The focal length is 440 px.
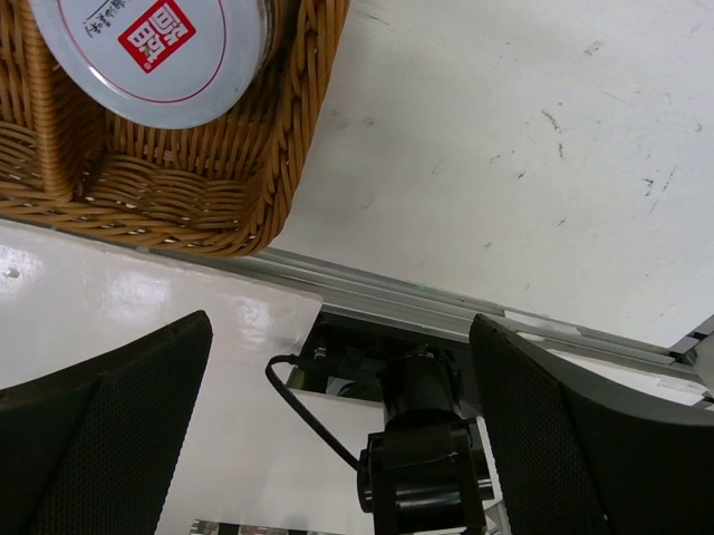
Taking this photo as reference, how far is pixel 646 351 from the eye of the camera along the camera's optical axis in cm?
40.2

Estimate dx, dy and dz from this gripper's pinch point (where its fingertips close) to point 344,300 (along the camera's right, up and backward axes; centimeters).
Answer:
(-0.4, -0.4, -19.4)

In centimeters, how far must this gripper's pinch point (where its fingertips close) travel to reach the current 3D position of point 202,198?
13.4

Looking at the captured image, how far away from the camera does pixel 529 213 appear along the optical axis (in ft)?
0.944

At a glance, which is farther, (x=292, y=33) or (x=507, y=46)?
(x=507, y=46)

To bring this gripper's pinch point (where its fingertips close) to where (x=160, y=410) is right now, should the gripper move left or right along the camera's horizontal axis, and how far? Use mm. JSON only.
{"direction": "left", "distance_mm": 45}

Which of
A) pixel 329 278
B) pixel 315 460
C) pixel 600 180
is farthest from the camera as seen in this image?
pixel 315 460

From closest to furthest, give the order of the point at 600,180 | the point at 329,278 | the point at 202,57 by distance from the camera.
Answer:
the point at 202,57 → the point at 600,180 → the point at 329,278

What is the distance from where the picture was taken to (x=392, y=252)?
1.012ft

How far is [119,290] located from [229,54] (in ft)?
0.832

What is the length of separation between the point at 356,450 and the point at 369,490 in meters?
0.217

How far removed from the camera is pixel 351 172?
26.5 cm

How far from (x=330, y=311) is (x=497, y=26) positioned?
0.221m

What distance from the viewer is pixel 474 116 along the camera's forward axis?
0.799 feet

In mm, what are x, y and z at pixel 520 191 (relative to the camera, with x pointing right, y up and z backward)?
(104, 53, -276)

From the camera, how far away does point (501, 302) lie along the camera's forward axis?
34.5cm

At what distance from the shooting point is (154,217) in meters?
0.218

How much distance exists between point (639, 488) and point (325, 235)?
9.86 inches

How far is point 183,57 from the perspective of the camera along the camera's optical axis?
123mm

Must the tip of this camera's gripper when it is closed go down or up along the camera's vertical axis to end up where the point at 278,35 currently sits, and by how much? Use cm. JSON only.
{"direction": "up", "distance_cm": 10.2}

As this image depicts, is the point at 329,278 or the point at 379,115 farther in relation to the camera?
the point at 329,278

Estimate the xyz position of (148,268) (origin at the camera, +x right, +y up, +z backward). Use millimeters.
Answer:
(-147, 4, -308)

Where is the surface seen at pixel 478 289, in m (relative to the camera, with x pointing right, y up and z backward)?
(0.092, -0.011, -0.334)

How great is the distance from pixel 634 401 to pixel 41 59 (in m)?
0.214

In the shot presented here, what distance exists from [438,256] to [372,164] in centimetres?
8.8

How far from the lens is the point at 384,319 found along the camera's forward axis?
0.356m

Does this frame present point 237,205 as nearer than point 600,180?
Yes
